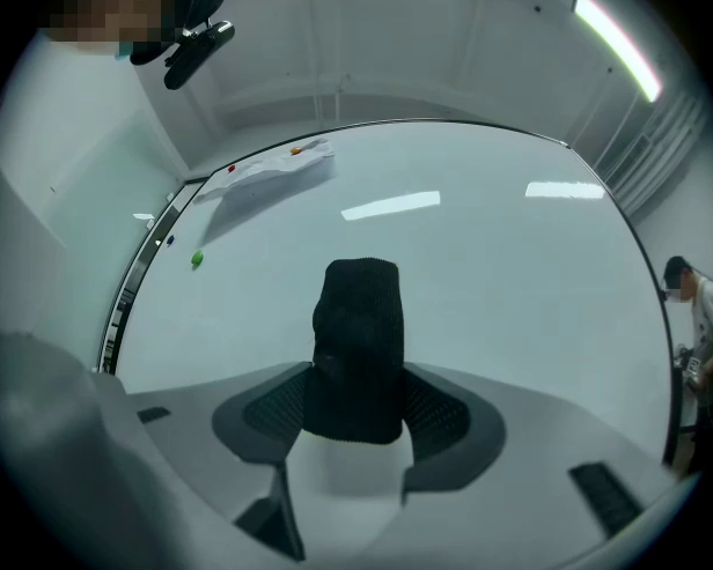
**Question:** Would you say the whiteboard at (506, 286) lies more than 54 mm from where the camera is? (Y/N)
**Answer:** Y

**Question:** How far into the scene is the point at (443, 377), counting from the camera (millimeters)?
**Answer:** 79 mm

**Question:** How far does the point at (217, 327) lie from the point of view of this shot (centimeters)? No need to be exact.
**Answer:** 17 cm

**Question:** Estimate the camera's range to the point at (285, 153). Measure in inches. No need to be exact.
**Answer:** 14 in

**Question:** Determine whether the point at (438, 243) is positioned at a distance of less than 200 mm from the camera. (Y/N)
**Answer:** Y

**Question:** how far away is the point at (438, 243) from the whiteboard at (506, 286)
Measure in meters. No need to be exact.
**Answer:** 0.07 m

